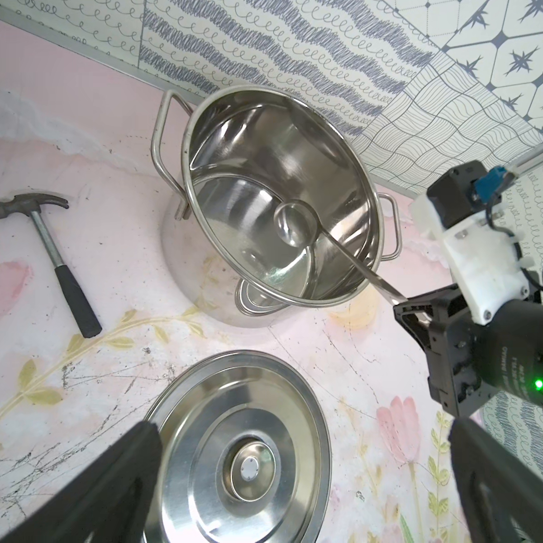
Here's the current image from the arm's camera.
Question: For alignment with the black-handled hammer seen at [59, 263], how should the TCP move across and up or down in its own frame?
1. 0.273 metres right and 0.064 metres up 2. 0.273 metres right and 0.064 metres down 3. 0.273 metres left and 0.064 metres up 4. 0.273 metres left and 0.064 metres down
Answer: 4.

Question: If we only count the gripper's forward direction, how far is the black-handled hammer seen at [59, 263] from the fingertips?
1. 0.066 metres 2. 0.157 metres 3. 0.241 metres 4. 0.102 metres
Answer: 3.

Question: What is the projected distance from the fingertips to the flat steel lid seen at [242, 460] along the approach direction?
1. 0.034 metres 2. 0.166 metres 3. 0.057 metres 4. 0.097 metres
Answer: 2.

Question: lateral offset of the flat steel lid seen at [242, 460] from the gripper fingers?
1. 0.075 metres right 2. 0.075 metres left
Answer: 2.

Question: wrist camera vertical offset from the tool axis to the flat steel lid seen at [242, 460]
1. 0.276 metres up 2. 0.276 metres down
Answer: 2.

